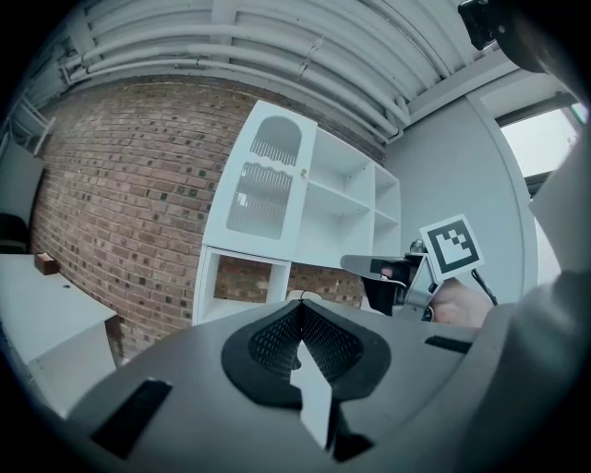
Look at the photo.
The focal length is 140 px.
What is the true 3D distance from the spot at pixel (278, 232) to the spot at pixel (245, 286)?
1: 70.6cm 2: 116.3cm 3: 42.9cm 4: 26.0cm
3
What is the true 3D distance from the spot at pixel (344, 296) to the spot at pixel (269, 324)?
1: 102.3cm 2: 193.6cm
1
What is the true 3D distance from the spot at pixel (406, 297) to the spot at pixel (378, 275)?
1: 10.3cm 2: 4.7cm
2
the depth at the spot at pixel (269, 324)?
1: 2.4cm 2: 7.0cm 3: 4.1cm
2
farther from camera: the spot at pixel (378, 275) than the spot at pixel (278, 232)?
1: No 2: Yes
1
